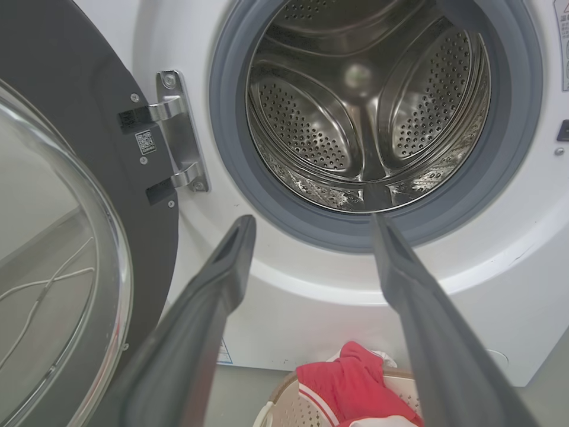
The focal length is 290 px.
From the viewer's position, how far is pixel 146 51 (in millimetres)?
305

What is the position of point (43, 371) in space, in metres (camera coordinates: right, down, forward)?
(-0.205, 0.135, 0.268)

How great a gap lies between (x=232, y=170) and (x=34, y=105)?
187 mm

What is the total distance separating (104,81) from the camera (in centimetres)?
25.4

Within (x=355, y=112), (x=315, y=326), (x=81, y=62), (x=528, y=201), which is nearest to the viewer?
(x=81, y=62)

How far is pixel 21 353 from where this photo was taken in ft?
0.852

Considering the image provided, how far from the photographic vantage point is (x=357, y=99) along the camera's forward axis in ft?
2.105

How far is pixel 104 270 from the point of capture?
25.2cm

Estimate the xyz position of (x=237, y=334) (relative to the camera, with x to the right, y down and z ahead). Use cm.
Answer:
(-7.8, 20.7, 51.7)

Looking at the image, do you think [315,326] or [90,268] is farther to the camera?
[315,326]

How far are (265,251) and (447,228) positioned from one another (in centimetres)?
24.5

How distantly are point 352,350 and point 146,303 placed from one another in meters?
0.296

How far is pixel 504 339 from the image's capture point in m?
0.407

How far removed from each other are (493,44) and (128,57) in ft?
1.167

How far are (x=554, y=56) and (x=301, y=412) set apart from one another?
53.2 cm

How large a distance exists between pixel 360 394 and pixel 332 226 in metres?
0.231

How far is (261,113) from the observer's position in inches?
28.07

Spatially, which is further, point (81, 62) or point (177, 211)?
point (177, 211)

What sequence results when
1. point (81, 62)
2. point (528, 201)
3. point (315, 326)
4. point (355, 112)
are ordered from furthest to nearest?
point (355, 112) > point (315, 326) > point (528, 201) > point (81, 62)

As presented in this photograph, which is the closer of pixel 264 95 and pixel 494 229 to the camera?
pixel 494 229

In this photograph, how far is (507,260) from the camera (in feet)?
1.102

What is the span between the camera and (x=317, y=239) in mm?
398

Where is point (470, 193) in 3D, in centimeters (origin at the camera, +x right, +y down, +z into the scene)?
(21.5, -2.3, 31.7)
